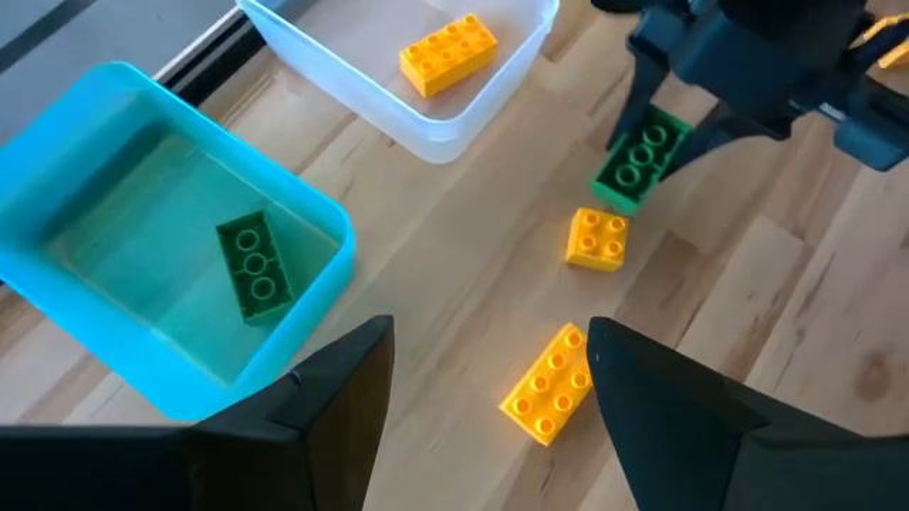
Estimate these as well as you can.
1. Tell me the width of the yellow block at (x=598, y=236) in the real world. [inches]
Best guess: 1.3 in.
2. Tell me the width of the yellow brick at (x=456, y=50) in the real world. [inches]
Best guess: 1.4 in.
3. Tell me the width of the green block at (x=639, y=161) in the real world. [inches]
Best guess: 1.3 in.
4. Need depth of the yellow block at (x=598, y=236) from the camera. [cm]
Looks like 29.1 cm.
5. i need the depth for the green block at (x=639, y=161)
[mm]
I'd say 283 mm.
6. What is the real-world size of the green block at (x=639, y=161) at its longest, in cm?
Estimated 6.6 cm.
